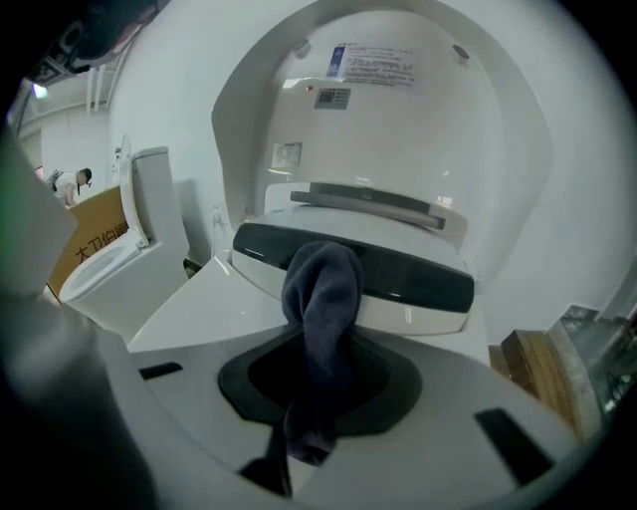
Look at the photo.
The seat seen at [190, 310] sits 5.4 in from the camera.
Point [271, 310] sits 6.0 in from the camera.
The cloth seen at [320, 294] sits 3.8 in from the camera.
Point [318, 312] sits 3.7 in from the camera.
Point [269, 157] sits 8.5 in from the camera.
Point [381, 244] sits 6.1 in from the camera.
